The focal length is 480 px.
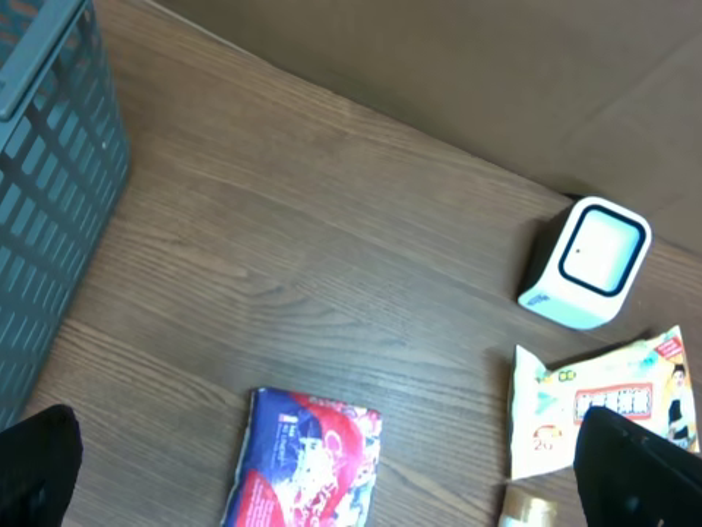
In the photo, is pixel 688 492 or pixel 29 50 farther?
pixel 29 50

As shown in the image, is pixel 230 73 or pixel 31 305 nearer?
pixel 31 305

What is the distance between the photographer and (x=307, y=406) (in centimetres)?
43.5

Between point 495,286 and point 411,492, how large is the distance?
0.805 ft

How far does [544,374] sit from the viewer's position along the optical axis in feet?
1.75

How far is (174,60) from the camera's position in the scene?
573 millimetres

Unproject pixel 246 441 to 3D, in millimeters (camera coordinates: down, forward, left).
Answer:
(164, 431, 96)

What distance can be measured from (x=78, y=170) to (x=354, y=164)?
309 millimetres

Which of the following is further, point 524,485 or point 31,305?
point 524,485

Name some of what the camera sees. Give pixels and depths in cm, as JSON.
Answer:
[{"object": "red packet", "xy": [307, 457], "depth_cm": 41.8}]

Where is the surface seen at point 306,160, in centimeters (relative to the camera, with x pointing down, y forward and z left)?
(-12.3, 56.7, 5.4)

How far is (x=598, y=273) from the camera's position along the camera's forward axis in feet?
1.69

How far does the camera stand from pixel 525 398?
51.0cm

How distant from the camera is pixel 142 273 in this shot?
496 millimetres

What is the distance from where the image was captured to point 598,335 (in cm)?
57.2

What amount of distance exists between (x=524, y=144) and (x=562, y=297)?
183mm

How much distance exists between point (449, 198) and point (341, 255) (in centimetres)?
15.5

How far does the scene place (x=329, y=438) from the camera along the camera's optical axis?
426mm
